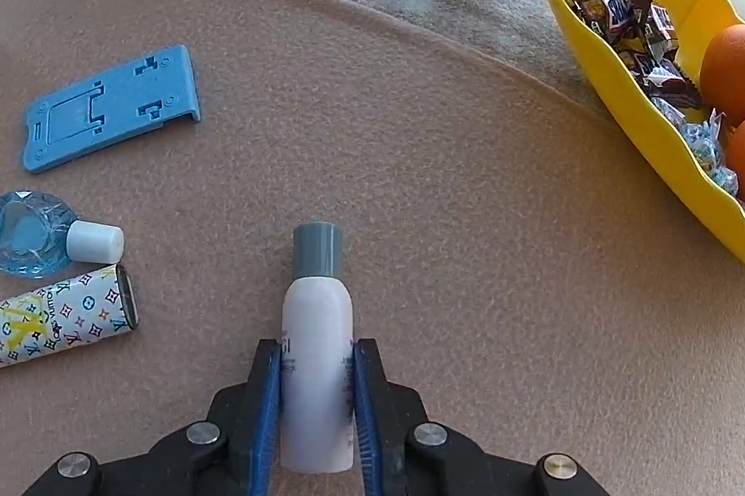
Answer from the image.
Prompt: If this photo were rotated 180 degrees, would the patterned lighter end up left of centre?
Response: no

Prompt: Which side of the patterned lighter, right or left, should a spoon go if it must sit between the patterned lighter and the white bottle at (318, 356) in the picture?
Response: right

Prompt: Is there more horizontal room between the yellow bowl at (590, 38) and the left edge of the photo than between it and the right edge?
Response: yes

